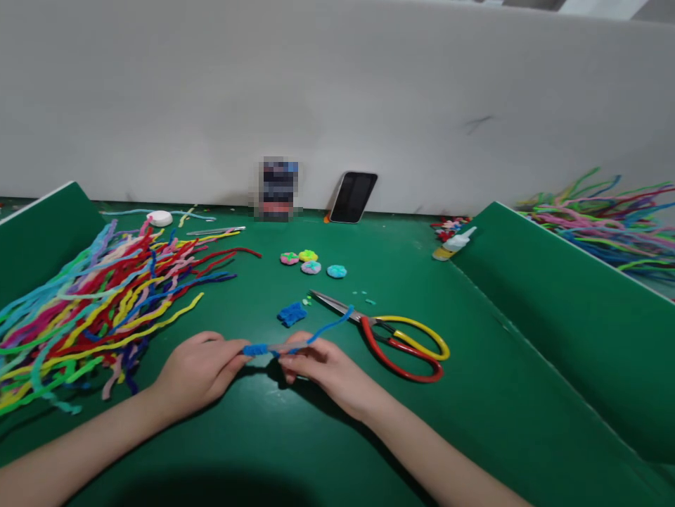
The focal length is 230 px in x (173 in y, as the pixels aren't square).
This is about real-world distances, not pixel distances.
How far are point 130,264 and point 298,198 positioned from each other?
37.5cm

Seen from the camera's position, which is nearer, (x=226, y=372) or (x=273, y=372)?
(x=226, y=372)

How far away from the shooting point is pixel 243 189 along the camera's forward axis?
1.515 ft

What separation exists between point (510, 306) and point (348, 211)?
0.353 m

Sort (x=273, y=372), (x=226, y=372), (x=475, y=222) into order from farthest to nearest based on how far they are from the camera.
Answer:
(x=475, y=222), (x=273, y=372), (x=226, y=372)

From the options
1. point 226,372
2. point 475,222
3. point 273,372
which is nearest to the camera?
point 226,372

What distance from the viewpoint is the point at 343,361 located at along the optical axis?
0.236 metres

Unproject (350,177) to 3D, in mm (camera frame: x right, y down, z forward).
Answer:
(22, -211, 506)

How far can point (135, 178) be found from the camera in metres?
0.386

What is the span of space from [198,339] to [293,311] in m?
0.135

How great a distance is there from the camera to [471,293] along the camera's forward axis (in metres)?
0.471

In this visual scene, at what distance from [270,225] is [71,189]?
347mm

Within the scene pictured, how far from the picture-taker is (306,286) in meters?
0.371

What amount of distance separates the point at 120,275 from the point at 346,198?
0.473m

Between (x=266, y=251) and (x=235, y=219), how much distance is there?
153 millimetres

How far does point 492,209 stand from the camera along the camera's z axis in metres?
0.470

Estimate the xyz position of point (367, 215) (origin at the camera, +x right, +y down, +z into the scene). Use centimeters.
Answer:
(6.9, -13.1, 63.5)

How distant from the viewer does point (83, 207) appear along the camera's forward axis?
0.255m

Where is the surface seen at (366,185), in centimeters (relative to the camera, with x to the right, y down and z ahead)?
(5.5, -19.1, 52.4)

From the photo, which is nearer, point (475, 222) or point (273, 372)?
point (273, 372)

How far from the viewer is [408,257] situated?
513mm

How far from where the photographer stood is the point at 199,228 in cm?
42.1
